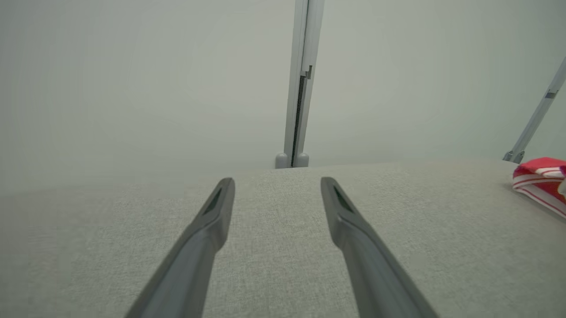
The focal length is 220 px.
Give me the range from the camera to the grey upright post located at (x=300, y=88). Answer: 63.5 cm
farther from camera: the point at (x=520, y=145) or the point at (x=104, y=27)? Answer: The point at (x=520, y=145)
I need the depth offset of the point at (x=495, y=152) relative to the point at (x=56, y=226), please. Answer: 68.7 cm
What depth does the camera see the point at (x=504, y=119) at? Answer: 83.1 cm
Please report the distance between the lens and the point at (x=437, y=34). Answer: 61.1 cm
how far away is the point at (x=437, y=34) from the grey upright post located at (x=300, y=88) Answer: 43.1 cm
